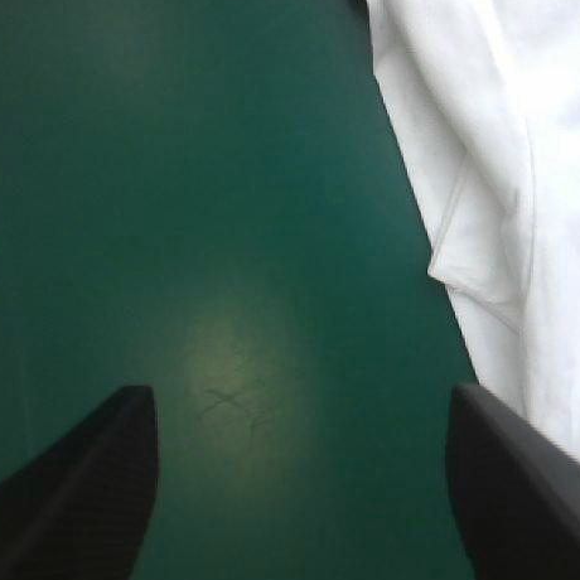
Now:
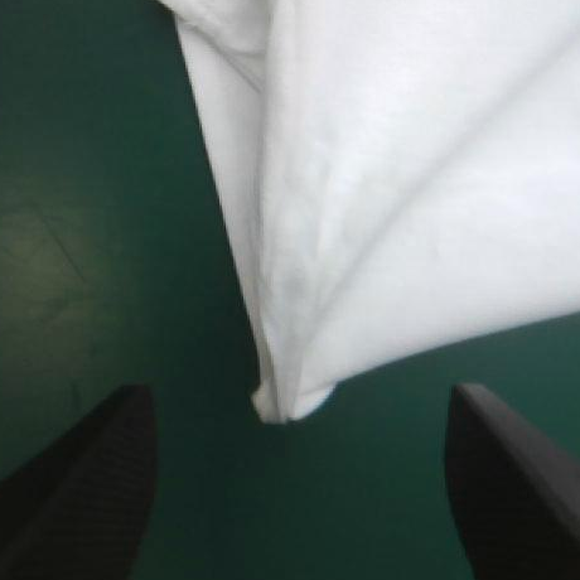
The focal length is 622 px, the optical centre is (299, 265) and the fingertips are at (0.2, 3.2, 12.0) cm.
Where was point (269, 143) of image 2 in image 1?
[532, 376]
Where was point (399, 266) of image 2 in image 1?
out of view
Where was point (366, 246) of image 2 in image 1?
out of view
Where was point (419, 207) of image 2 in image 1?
out of view
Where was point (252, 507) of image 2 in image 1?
out of view
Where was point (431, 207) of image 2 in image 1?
out of view
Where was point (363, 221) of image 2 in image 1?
out of view
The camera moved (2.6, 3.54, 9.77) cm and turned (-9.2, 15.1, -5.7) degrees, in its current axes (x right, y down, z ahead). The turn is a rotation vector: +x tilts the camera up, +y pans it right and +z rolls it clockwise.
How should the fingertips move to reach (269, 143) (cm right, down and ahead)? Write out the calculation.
Match in image 1: (532, 376)
Lens distortion: small
Without the rotation = (532, 376) rotated by (9.2, -15.1, 5.7) degrees = (350, 284)
Parallax in y = 284 − 143 = 141 px
Pixels from centre = 284 − 265 = 19 px
Depth = (focal length × move down − pixels from centre × move ahead) / parallax = (622 × 3.54 − 19 × 9.77) / 141 = (2201.88 − 185.63) / 141 = 2016.25 / 141 = 14.3 cm
Right of the camera = (x − centre x) × depth / focal length = (269 − 299) × 14.3 / 622 = -0.7 cm
Down from the camera = (y − centre y) × depth / focal length = (143 − 265) × 14.3 / 622 = -2.8 cm
From the fingertips = (right, down, depth) − fingertips = (-0.7, -2.8, 14.3) − (0.2, 3.2, 12.0) = (-0.9, -6.0, 2.3) cm
Between the fingers? no
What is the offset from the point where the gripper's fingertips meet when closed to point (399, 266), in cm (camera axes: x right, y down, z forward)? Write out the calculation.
Match in image 1: out of view, so can't triangulate
Estimated depth ≈ 17.0 cm
Right of the camera = (x − centre x) × depth / focal length = (399 − 299) × 17.0 / 622 = 2.7 cm
Down from the camera = (y − centre y) × depth / focal length = (266 − 265) × 17.0 / 622 = 0.0 cm
From the fingertips = (right, down, depth) − fingertips = (2.7, 0.0, 17.0) − (0.2, 3.2, 12.0) = (2.5, -3.2, 5.0) cm
Between the fingers? no
